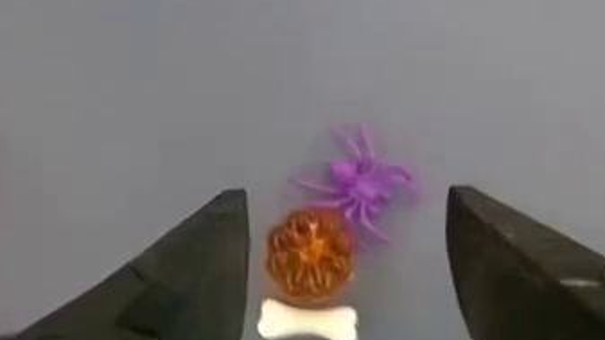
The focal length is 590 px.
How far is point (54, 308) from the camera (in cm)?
15.4
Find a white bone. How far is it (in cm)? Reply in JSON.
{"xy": [284, 322], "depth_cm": 15.0}
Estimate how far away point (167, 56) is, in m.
0.17
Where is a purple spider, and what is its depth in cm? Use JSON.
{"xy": [359, 189], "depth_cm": 16.2}
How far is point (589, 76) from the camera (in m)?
0.17
